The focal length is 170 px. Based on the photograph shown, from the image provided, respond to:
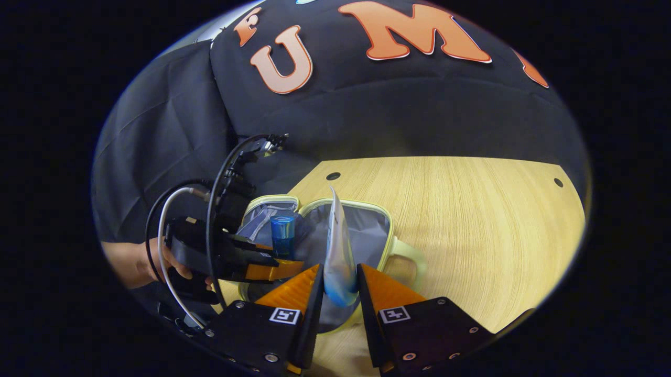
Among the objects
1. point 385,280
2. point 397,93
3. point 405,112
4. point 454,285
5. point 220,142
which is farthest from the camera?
point 220,142

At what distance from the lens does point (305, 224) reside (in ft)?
1.21

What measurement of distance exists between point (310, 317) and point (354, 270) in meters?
0.06

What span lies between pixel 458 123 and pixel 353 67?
34.9 cm

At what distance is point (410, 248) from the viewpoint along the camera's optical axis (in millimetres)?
245

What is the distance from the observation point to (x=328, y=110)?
19.67 inches

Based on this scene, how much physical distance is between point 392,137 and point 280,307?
555mm

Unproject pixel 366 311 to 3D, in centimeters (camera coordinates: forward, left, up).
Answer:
(7.1, -1.6, -7.5)

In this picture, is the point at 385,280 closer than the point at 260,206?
Yes

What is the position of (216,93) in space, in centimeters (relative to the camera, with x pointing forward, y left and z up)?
(52.7, 60.6, 56.7)

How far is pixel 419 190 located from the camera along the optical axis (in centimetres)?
40.9

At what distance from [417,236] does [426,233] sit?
21 mm

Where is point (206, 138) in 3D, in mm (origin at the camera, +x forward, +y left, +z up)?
(532, 572, 273)

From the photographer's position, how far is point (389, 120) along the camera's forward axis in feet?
1.49

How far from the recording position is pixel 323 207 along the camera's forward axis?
391 mm

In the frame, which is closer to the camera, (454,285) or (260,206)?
(454,285)

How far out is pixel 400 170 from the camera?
20.08 inches

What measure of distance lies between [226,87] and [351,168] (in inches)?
30.16

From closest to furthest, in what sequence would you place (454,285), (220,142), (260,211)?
(454,285)
(260,211)
(220,142)

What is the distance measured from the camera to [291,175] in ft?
2.68

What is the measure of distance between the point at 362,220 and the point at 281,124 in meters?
0.55

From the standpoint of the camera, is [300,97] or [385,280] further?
[300,97]

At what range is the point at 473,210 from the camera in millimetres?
288
